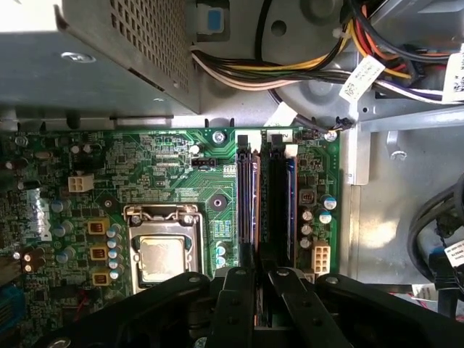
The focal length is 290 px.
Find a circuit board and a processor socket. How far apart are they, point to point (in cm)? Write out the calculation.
Circuit board: at (90, 199), depth ≈ 19.5 cm
Processor socket: at (164, 231), depth ≈ 19.2 cm
Gap in the image plane ≈ 5.6 cm
Depth gap = 19.5 − 19.2 = 0.3 cm
Distance = √(gap in the image plane² + depth gap²) = √(5.6² + 0.3²) = 5.6 cm
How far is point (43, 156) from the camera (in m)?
0.19
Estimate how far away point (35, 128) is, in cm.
19.6
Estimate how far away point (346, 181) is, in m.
0.20
